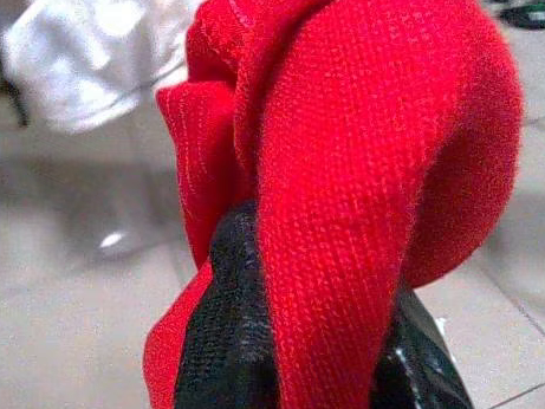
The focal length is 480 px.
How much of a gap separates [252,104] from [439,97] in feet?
0.078

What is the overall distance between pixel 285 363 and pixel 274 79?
3.4 cm

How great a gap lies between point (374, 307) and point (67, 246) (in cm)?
101.1

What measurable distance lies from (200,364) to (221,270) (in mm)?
13

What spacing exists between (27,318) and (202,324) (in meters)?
0.922

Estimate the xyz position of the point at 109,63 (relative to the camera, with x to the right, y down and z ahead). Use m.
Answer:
(-0.130, -0.112, 0.370)

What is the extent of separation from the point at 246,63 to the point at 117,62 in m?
0.347

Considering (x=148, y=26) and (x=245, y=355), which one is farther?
(x=148, y=26)

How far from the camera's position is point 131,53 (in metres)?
0.374

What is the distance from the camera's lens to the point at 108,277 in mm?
912

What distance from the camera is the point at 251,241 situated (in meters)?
0.067

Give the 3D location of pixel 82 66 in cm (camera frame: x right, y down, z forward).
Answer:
(-14.8, -10.7, 36.0)

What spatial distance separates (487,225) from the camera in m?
0.076

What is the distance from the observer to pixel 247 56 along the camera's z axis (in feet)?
0.201

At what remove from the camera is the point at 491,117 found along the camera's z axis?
6.0 cm

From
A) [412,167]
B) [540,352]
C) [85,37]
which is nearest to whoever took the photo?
[412,167]

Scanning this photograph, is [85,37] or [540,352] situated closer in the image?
[85,37]

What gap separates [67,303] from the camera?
2.866 ft

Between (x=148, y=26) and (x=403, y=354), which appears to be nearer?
(x=403, y=354)

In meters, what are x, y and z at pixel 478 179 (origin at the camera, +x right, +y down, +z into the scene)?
(0.028, -0.003, 0.066)

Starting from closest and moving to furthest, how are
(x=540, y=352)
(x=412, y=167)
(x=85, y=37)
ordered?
(x=412, y=167) → (x=85, y=37) → (x=540, y=352)

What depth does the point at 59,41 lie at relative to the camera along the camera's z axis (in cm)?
34.2

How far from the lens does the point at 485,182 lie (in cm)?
6.7
